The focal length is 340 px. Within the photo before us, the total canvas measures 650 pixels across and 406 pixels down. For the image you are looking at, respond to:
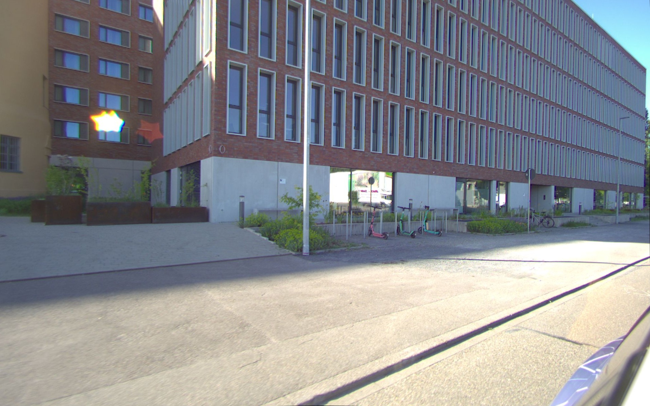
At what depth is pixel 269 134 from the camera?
49.8 ft

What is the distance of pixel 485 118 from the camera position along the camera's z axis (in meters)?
24.9

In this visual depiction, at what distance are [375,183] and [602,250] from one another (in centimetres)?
1215

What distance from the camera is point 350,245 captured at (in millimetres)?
9955

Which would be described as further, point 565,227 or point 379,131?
point 565,227

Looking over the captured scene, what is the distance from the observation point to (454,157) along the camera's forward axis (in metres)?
22.7

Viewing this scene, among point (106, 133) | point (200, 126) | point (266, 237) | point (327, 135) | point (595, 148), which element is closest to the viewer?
point (266, 237)

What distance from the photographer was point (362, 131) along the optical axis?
18.2m

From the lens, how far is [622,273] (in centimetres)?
779

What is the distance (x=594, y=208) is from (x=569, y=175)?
19.3 ft

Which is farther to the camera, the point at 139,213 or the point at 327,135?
the point at 327,135

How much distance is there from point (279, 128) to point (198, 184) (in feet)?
15.1

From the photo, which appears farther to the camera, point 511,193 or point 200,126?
point 511,193

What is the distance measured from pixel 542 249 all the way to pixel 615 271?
277 cm

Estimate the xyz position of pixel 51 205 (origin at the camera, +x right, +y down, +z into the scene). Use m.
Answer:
(-9.28, 0.22, 11.59)

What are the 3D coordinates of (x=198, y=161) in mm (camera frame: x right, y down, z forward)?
(-5794, -1722, 15918)

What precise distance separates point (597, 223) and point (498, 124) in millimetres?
9841

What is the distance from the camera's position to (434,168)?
70.8 feet

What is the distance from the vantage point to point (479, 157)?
24522 millimetres

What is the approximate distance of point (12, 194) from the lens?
17.8m

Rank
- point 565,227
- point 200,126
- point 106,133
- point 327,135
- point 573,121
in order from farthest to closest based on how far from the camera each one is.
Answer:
point 573,121 → point 106,133 → point 565,227 → point 327,135 → point 200,126

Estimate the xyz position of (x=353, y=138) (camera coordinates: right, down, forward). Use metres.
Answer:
(1.88, -3.34, 19.20)

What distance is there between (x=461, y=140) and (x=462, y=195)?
3.68 meters
